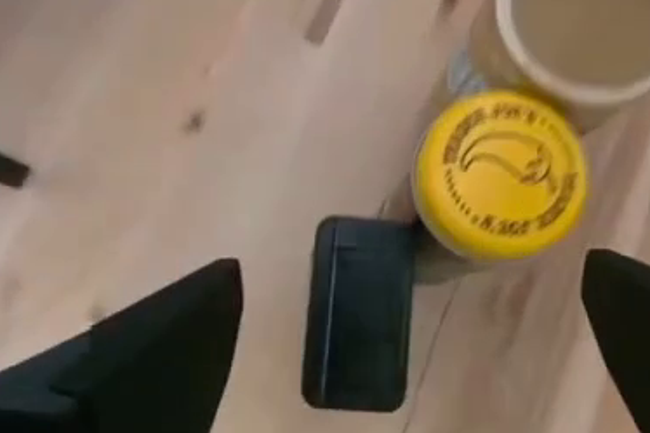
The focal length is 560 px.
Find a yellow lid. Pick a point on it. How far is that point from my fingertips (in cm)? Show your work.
Where the fingertips would meet: pixel (413, 283), depth: about 11.0 cm
Yellow lid: pixel (501, 171), depth: about 15.5 cm
Ahead = object depth - fingertip depth = 15.5 - 11.0 = 4.5 cm
Right of the fingertips: about 2.9 cm
Down from the fingertips: about -2.3 cm
Total distance = sqrt(ahead^2 + right^2 + down^2) = sqrt(4.5^2 + 2.9^2 + (-2.3)^2) = 5.8 cm
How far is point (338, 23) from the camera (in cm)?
27.9
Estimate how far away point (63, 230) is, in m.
0.24
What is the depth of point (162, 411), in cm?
7.7
